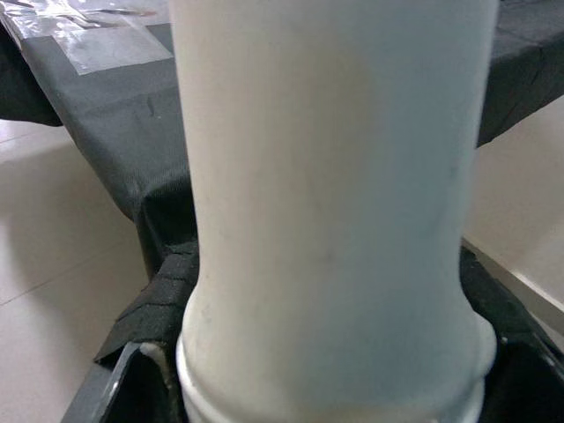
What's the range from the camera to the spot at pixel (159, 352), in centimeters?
5.9 cm.
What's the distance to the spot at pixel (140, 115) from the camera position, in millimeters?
174 mm.
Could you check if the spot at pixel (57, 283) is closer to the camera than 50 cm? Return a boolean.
False
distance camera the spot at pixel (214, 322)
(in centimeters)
5.9 cm.
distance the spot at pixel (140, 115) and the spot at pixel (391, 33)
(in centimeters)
15.3 cm.
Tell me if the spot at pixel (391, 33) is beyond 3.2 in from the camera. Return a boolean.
False
